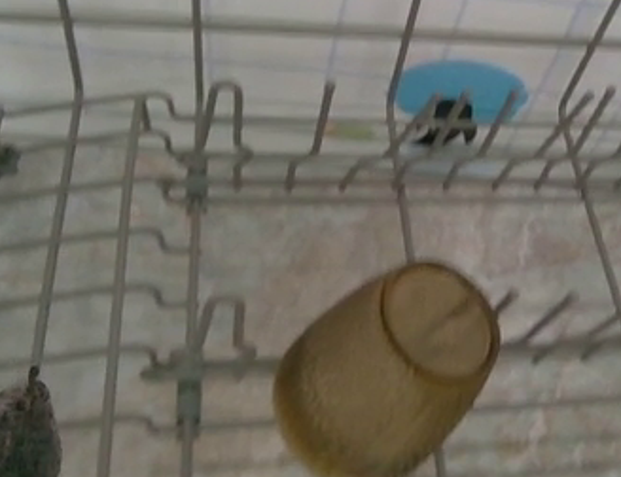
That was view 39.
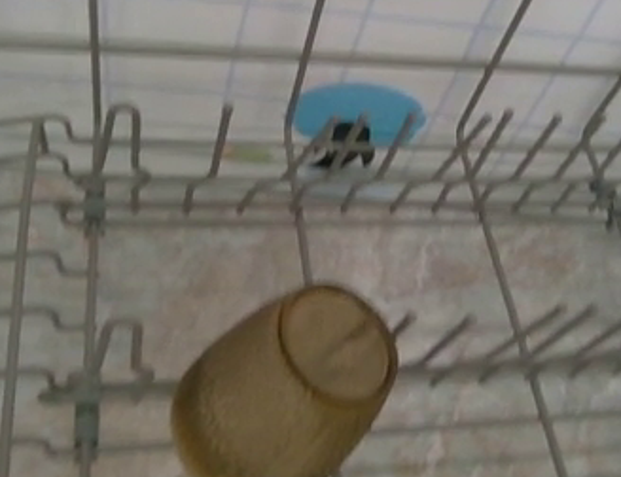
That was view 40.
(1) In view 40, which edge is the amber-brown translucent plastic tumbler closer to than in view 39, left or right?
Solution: left
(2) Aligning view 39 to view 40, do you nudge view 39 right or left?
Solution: left
